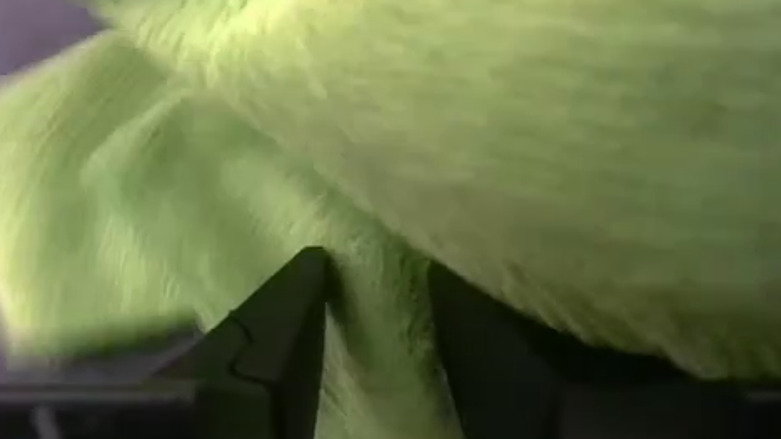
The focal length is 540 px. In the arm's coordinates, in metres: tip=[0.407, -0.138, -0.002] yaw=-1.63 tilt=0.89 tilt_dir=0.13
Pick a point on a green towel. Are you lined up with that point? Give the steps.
Green towel: pixel (377, 312)
Going straight down, the gripper lands at: (381, 275)
Offset right in the picture ≈ 0.000 m
Offset up in the picture ≈ -0.009 m
Picture right, in the arm's axes = (cos(yaw), sin(yaw)) = (cos(-1.63), sin(-1.63)) = (-0.059, -0.998)
Picture up, in the arm's axes = (-sin(yaw), cos(yaw)) = (0.998, -0.059)
Move = offset right · picture right + offset up · picture up = 0.000 · (-0.059, -0.998) + (-0.009) · (0.998, -0.059) = (-0.009, 0.001) m
Target = tip + move = (0.407, -0.138) + (-0.009, 0.001) = (0.398, -0.137) m
Length of the move = √((-0.009)² + 0.001²) = 0.009 m
Lined up (within 0.02 m)? 0.009 < 0.02, so yes
